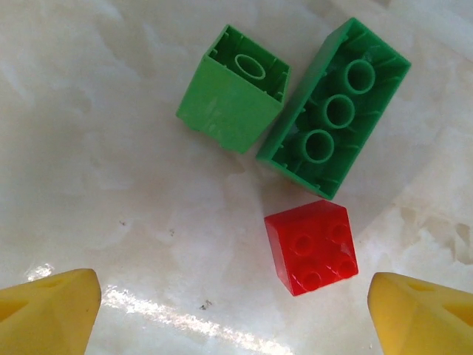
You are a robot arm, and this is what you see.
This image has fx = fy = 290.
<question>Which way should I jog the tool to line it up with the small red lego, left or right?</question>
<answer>right</answer>
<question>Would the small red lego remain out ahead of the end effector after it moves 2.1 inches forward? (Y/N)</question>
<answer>N</answer>
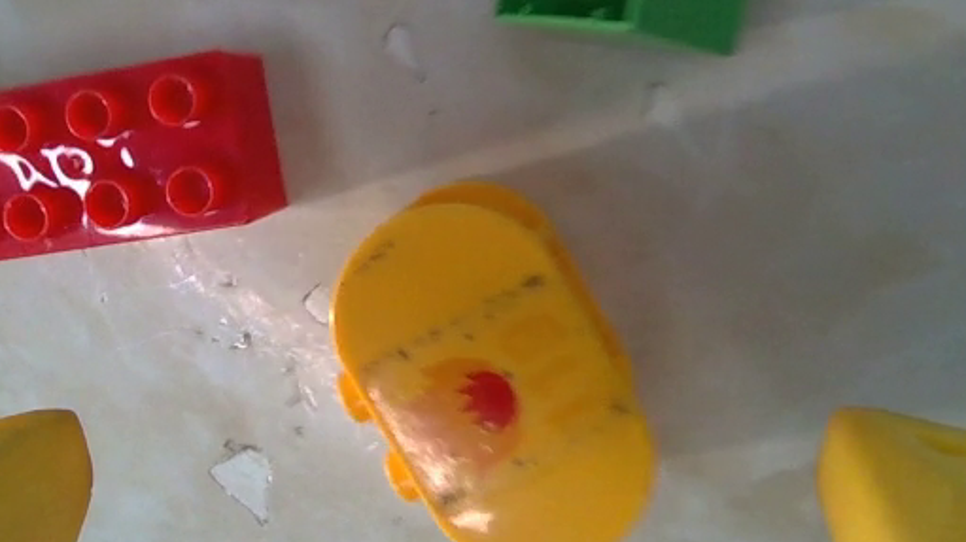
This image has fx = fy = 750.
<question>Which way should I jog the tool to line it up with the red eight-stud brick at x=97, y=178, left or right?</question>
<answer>left</answer>
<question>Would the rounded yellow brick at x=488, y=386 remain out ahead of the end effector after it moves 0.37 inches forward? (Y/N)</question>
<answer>Y</answer>
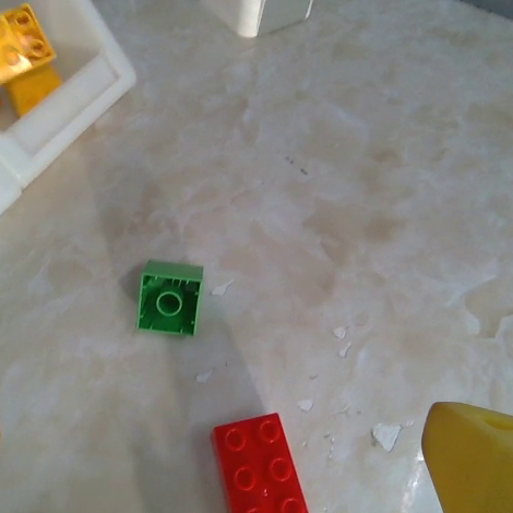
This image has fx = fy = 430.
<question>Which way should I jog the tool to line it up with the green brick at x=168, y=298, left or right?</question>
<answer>left</answer>
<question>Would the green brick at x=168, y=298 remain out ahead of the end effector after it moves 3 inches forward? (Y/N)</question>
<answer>Y</answer>
